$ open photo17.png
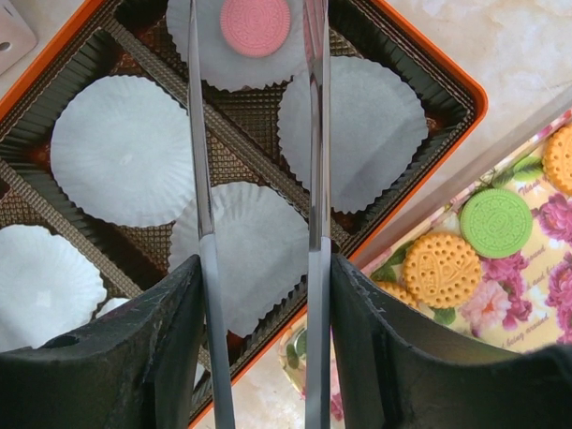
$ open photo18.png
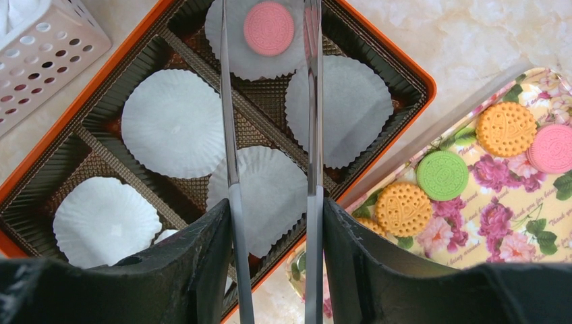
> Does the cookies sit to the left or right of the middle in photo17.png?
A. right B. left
A
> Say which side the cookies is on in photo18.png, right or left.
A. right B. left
A
